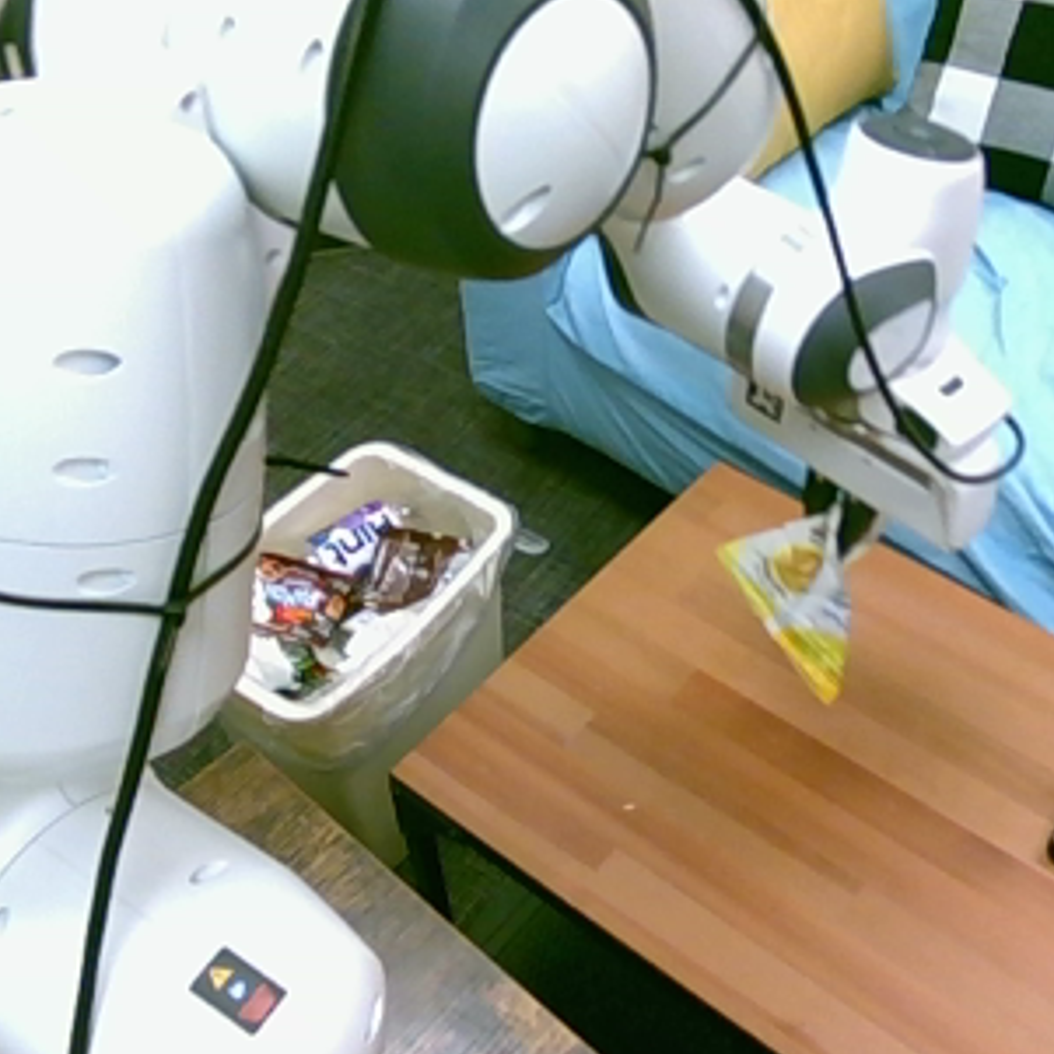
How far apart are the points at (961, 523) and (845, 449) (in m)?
0.09
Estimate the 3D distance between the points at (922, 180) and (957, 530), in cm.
23.0
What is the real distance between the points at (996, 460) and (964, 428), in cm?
4.7
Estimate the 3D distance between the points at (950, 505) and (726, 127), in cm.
39.4
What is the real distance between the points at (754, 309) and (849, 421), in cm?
16.5
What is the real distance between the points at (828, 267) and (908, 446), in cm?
16.8
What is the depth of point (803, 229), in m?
0.73
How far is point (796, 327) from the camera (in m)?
0.71
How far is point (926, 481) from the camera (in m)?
0.86
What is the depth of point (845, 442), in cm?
89.4
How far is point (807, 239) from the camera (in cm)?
72.4
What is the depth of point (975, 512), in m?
0.85
